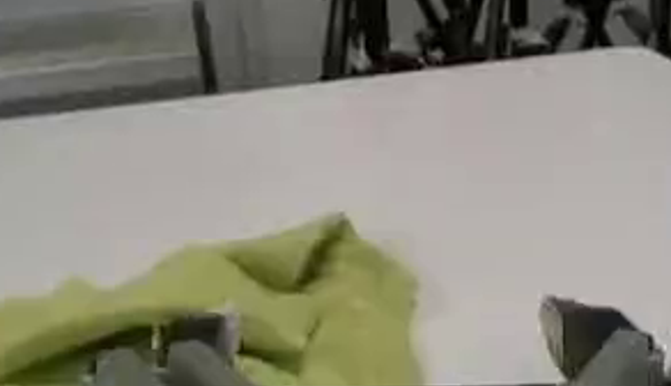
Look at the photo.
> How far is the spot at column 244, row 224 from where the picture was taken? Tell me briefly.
Roughly 47.1 centimeters from the viewpoint.
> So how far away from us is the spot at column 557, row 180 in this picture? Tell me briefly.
The depth is 47.5 centimeters.
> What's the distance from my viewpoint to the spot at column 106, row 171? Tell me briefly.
Estimated at 57.9 centimeters.
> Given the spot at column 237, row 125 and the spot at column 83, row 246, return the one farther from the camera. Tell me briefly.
The spot at column 237, row 125.
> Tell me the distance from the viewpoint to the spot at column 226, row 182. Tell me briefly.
The spot at column 226, row 182 sits about 53.5 centimeters away.
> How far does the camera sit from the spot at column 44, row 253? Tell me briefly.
Maybe 46.6 centimeters.
